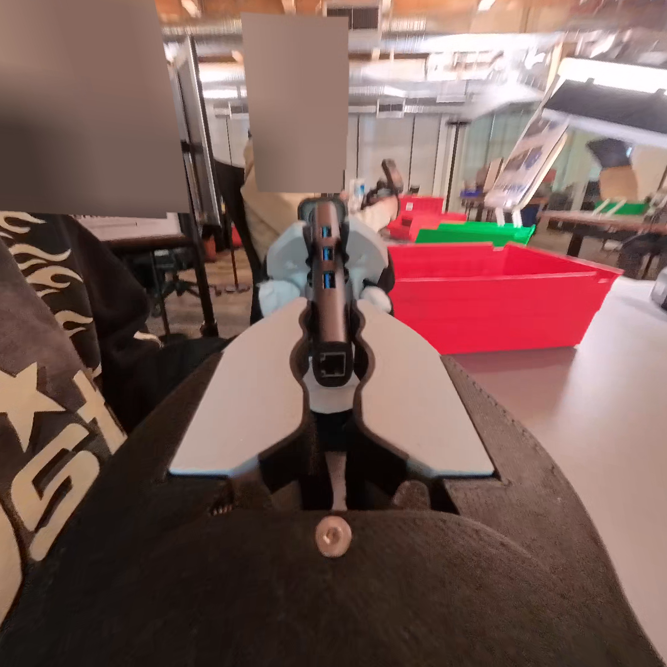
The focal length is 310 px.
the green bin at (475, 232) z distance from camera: 80.6 centimeters
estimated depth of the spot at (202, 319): 233.4 centimeters
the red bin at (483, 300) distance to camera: 35.2 centimeters
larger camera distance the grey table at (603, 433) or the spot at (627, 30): The spot at (627, 30)
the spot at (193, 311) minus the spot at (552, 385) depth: 214.3 centimeters
